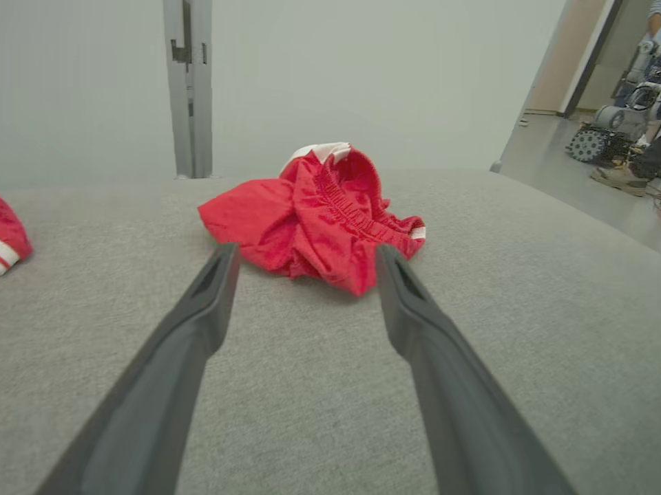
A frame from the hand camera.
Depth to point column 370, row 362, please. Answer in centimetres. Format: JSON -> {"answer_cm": 22.8}
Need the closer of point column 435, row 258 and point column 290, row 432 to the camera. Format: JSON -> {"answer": "point column 290, row 432"}
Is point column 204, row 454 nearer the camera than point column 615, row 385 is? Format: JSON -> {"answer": true}
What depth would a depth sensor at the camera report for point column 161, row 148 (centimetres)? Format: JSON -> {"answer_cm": 65.8}
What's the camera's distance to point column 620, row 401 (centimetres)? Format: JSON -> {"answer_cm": 25.2}
